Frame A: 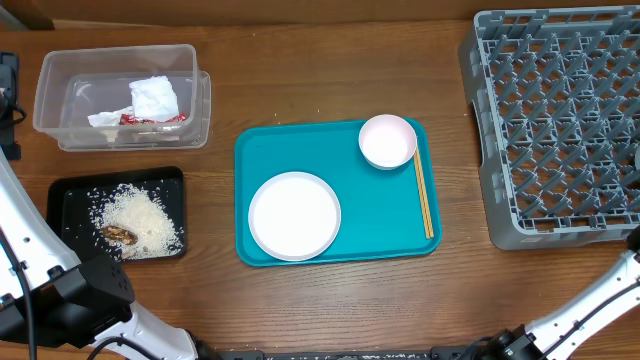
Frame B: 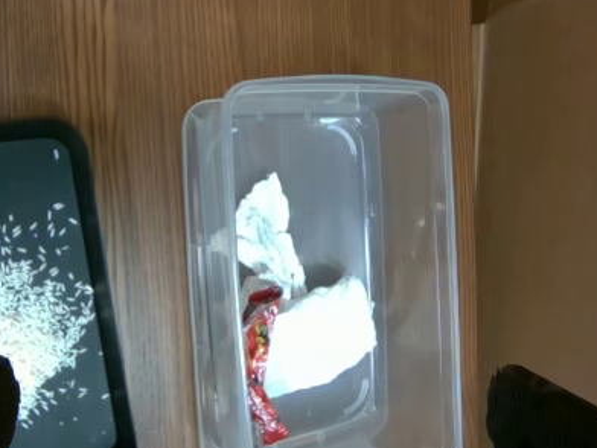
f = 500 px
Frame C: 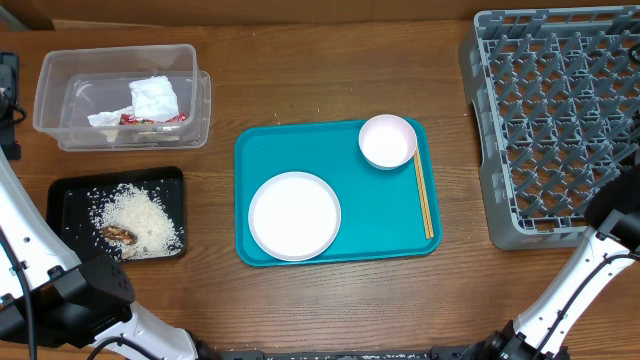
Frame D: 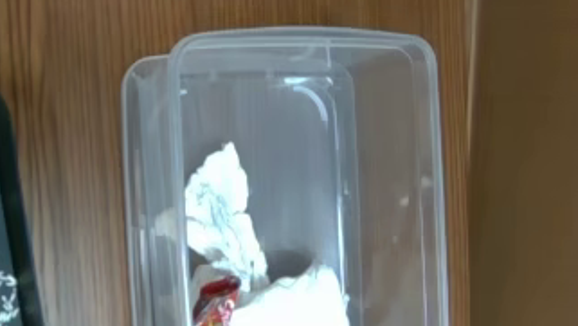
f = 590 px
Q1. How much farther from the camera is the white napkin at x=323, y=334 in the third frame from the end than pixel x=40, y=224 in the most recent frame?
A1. 61 millimetres

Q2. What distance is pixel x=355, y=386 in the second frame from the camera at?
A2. 492 millimetres

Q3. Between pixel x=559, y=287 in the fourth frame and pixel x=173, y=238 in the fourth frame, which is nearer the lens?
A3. Pixel x=173, y=238 in the fourth frame

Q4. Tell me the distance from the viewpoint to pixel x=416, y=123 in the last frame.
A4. 414 millimetres

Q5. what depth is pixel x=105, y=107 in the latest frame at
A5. 390 millimetres

